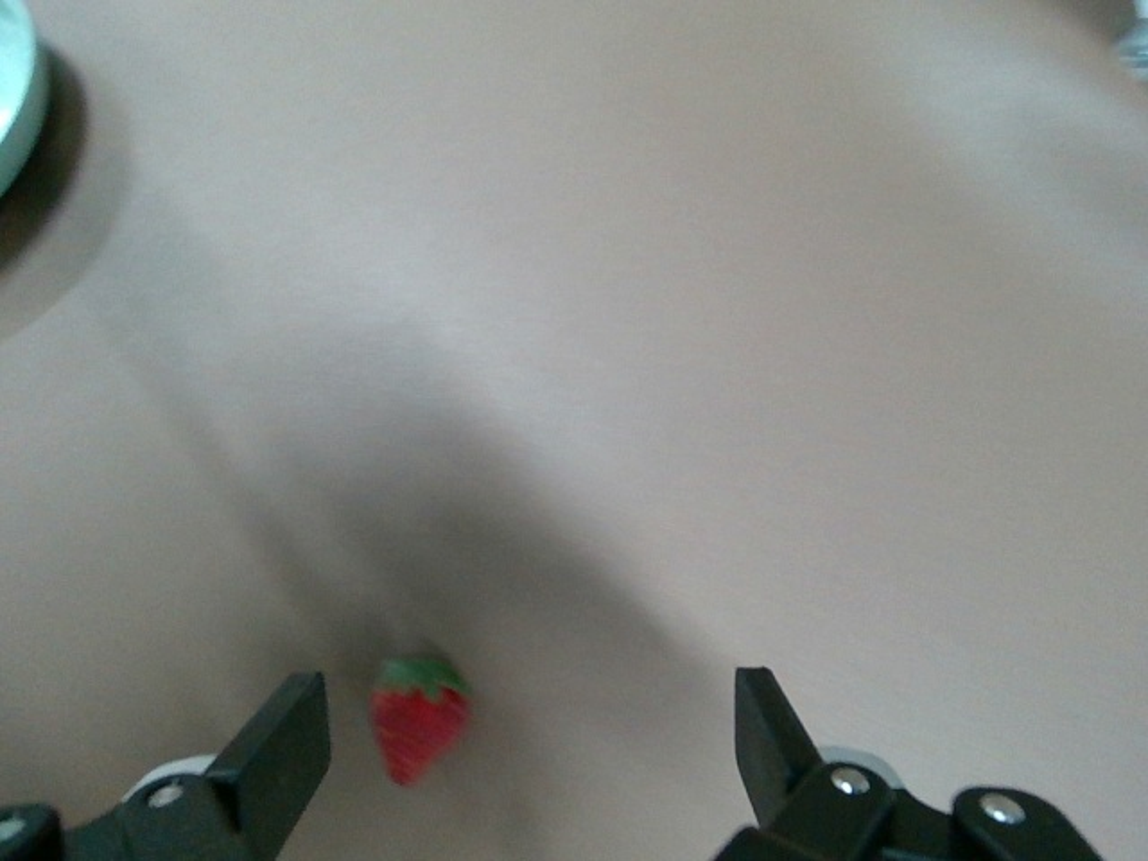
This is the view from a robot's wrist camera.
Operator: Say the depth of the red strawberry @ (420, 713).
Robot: About 22.9cm from the camera.
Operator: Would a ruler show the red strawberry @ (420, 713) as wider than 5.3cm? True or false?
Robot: false
